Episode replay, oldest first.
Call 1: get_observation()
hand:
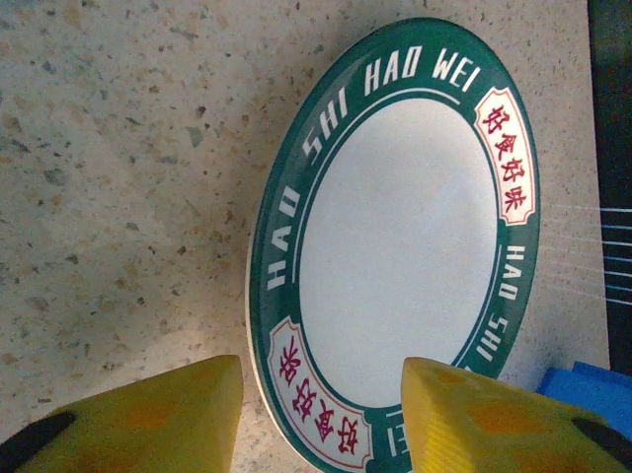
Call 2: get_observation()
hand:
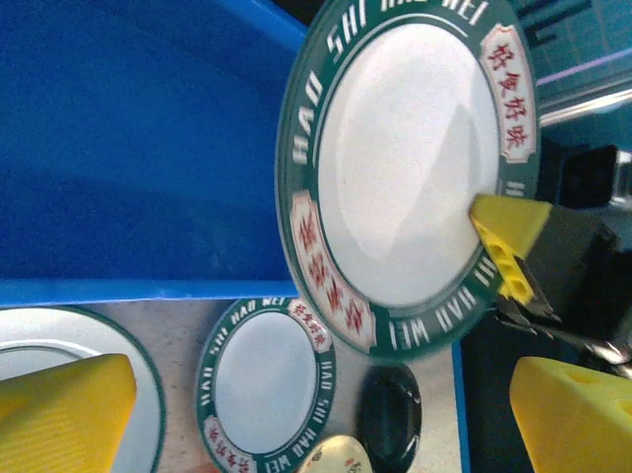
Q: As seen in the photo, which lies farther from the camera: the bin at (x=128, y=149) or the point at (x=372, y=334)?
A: bin at (x=128, y=149)
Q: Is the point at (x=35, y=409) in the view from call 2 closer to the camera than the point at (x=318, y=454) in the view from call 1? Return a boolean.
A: True
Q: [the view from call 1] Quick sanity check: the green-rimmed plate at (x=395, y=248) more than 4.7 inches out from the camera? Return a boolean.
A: True
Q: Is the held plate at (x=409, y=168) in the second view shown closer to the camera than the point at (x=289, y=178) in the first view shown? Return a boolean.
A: False
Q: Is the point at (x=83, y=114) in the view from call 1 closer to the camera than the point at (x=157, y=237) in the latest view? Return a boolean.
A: True
